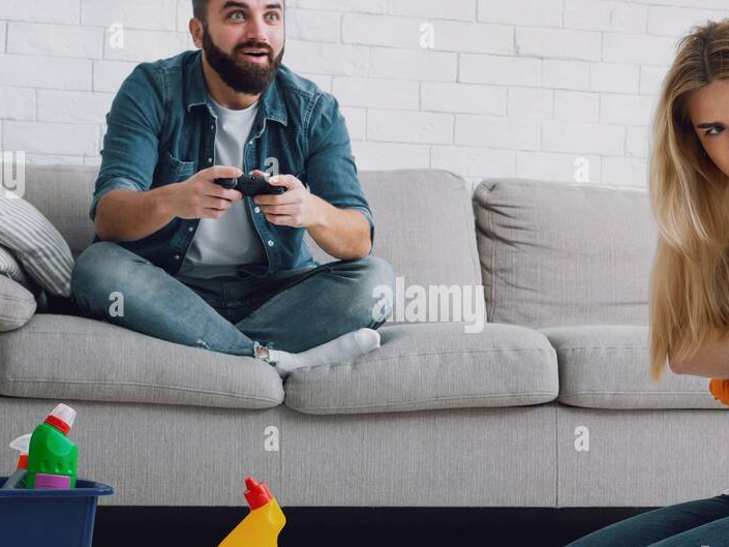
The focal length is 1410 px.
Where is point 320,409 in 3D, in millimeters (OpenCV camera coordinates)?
(-85, 261, 2680)

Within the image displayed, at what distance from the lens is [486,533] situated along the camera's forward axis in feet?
11.3

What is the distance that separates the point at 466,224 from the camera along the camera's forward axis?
11.4 feet

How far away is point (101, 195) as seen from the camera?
2821 millimetres

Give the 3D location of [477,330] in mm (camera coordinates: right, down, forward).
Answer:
(228, 115, 2834)

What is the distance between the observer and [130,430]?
8.68 ft

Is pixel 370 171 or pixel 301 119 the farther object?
pixel 370 171

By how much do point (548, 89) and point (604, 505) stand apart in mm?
1396

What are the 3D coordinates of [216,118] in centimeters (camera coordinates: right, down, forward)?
(-30, -32, 293)

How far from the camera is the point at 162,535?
3.30 meters

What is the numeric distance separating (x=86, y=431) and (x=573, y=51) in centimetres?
185

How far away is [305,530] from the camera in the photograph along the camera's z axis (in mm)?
3363

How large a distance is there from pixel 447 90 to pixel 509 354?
1.18m

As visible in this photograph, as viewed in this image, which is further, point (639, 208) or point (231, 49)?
point (639, 208)

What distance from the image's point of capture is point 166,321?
8.80ft

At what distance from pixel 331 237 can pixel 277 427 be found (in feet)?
1.29

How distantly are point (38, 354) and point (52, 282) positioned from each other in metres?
0.27

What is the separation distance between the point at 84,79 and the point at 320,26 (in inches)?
24.2

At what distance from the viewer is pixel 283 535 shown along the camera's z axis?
3.29m

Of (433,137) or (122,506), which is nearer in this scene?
(122,506)

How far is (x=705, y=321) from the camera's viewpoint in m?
1.88
